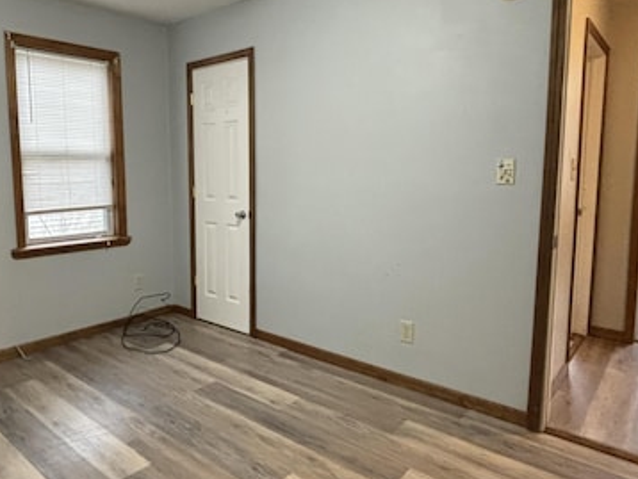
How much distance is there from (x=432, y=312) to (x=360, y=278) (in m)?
0.47

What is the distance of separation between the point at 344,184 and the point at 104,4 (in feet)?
7.12

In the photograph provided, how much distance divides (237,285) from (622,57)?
3.25m

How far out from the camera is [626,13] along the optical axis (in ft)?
11.6

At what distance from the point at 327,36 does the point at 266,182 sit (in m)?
1.03

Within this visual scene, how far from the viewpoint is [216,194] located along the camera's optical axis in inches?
141

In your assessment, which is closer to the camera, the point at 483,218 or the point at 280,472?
the point at 280,472

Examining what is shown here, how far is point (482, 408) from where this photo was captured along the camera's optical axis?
257 centimetres

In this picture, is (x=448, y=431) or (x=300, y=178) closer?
(x=448, y=431)

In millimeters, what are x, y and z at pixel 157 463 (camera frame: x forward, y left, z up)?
(1984, 712, -970)

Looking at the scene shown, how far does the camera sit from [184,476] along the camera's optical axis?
6.31ft

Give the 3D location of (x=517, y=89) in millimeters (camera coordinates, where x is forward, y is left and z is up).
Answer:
(2308, -914, 715)

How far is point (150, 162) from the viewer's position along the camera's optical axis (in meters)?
3.67

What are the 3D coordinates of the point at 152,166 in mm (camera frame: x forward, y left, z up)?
(3689, 1404, 615)

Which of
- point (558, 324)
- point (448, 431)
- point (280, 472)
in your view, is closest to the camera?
point (280, 472)

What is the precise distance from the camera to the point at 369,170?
2786 millimetres

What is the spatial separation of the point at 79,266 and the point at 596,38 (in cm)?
381

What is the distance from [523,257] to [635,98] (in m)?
2.04

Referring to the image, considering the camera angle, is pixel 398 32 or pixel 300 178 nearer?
pixel 398 32

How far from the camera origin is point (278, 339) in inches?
131

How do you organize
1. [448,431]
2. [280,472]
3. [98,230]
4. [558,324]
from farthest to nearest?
[98,230] → [558,324] → [448,431] → [280,472]

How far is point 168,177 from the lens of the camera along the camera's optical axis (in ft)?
12.6

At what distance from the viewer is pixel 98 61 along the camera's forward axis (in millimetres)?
3218
